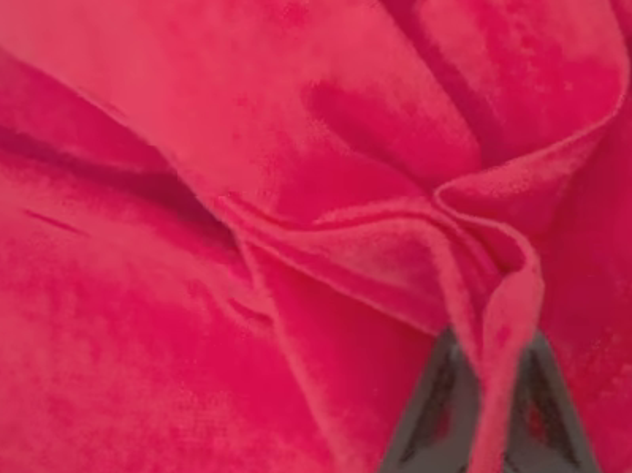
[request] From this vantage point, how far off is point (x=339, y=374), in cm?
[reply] It's 12 cm away.
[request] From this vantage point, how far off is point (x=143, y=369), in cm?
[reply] It's 15 cm away.
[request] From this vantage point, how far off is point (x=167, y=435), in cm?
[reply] It's 15 cm away.
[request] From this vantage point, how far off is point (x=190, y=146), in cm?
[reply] It's 13 cm away.
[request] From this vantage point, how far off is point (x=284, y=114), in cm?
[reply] It's 12 cm away.
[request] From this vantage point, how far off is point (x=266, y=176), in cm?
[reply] It's 12 cm away.
